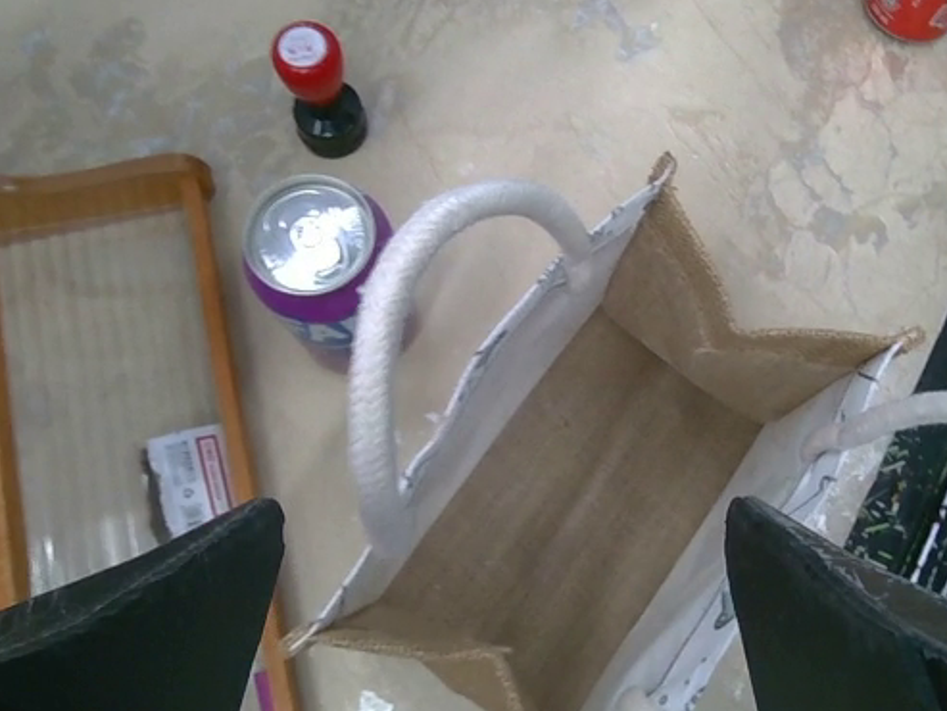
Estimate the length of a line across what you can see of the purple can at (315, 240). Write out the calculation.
Real size ≈ 6.6 cm
Edge pixels: (286, 326), (337, 178)
Size in the image = √((337 − 286)² + (326 − 178)²) = 157 px
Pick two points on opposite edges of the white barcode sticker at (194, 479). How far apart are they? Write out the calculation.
Real size ≈ 3.5 cm
Edge pixels: (156, 489), (227, 471)
Size in the image = √((227 − 156)² + (489 − 471)²) = 73 px
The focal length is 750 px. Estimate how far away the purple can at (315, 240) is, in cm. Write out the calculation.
Depth = focal length × real size / size in the image = 750 × 6.6 / 157 = 31.5 cm
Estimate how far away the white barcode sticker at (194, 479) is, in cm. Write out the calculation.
Depth = focal length × real size / size in the image = 750 × 3.5 / 73 = 36.0 cm
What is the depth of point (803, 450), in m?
0.280
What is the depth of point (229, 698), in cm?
12.2
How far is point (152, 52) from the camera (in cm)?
45.0
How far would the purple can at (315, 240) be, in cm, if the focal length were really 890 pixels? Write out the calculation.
Depth = focal length × real size / size in the image = 890 × 6.6 / 157 = 37.4 cm
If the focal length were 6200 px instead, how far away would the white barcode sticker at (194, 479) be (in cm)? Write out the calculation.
Depth = focal length × real size / size in the image = 6200 × 3.5 / 73 = 297.3 cm
